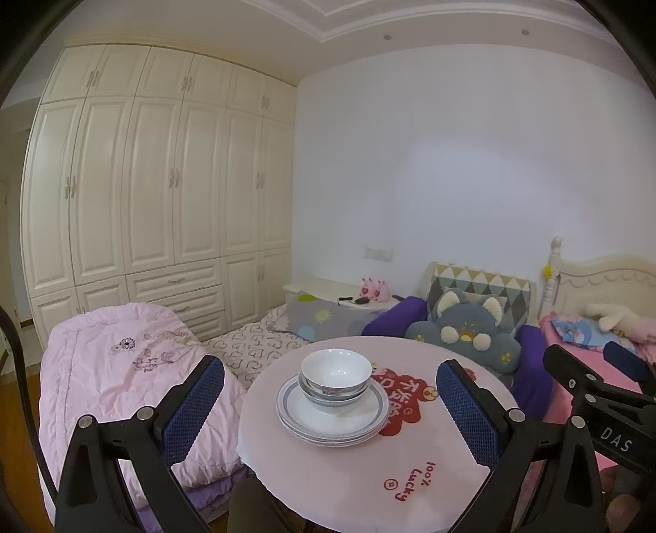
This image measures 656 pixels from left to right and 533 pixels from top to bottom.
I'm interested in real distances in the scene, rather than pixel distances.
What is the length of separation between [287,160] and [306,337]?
5.394 ft

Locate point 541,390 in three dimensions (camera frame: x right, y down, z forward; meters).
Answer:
(0.876, 0.429, 0.745)

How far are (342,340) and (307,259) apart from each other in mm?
1698

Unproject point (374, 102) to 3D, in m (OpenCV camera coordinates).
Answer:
(0.367, -1.503, 1.715)

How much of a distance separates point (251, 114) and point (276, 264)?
139.4 cm

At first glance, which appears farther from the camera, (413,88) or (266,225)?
(266,225)

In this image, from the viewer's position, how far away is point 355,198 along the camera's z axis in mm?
2001

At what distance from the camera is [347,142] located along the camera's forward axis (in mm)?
1936

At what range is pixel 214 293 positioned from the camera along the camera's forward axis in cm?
185.9

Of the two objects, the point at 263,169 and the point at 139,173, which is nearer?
the point at 139,173

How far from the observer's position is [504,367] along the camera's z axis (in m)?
1.05

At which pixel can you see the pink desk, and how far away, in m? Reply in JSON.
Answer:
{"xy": [349, 484], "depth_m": 0.291}

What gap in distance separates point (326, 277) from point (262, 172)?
1.09 meters

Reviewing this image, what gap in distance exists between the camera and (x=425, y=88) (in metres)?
1.46

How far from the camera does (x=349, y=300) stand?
1.81 metres

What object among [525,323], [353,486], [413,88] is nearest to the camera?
[353,486]

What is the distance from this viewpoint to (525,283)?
50.20 inches

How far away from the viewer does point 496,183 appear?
1.38 m
